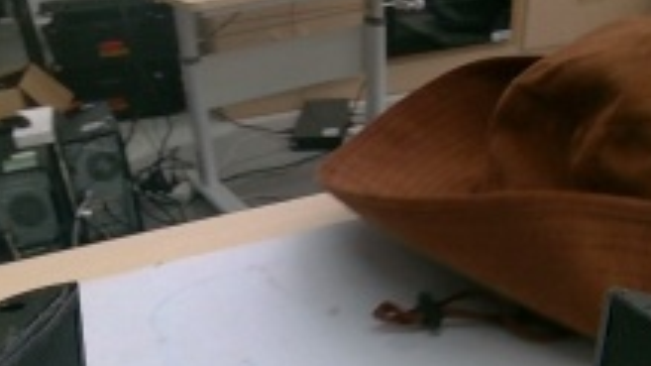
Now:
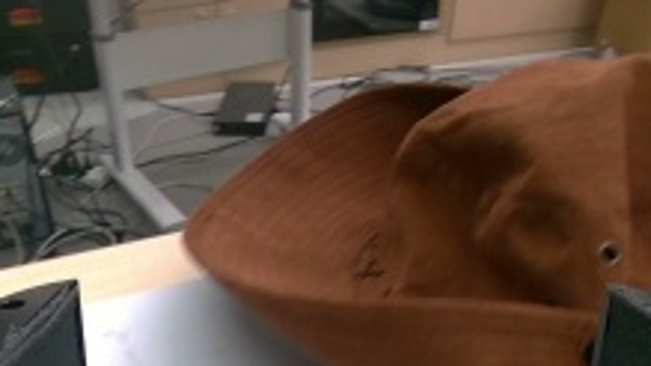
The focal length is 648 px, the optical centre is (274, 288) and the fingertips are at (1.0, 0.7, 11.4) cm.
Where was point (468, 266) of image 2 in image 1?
[565, 185]
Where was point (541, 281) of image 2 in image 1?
[632, 185]
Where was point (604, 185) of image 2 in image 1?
out of view
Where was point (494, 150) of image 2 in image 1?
[585, 88]
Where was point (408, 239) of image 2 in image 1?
[509, 177]
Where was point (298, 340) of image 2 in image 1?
[427, 242]
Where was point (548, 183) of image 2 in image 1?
[634, 106]
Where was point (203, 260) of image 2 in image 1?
[337, 195]
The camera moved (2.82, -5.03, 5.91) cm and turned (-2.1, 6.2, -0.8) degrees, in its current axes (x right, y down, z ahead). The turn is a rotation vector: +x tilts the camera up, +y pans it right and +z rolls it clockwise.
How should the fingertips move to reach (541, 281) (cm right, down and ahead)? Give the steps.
In image 1: (632, 185)
Lens distortion: small
Corrected for the turn = (632, 185) rotated by (2.1, -6.2, 0.8) degrees = (549, 171)
Disparity in y = 171 - 281 = -110 px
Pixels from centre = 171 - 288 = -117 px
Depth = (focal length × move down - pixels from centre × move ahead) / disparity = (648 × (-5.03) - (-117) × 5.91) / (-110) = (-3259.44 - (-691.47)) / (-110) = -2567.97 / (-110) = 23.3 cm
Right of the camera = (x - centre x) × depth / focal length = (541 - 274) × 23.3 / 648 = 9.6 cm
Down from the camera = (y - centre y) × depth / focal length = (281 - 288) × 23.3 / 648 = -0.3 cm
From the fingertips = (right, down, depth) - fingertips = (9.6, -0.3, 23.3) - (1.0, 0.7, 11.4) = (8.6, -1.0, 11.9) cm
Between the fingers? no
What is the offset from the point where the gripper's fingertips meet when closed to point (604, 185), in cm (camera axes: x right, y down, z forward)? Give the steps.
In image 1: out of view, so can't triangulate
Estimated depth ≈ 23.2 cm
Right of the camera = (x - centre x) × depth / focal length = (604 - 274) × 23.2 / 648 = 11.8 cm
Down from the camera = (y - centre y) × depth / focal length = (185 - 288) × 23.2 / 648 = -3.7 cm
From the fingertips = (right, down, depth) - fingertips = (11.8, -3.7, 23.2) - (1.0, 0.7, 11.4) = (10.8, -4.4, 11.8) cm
Between the fingers? no
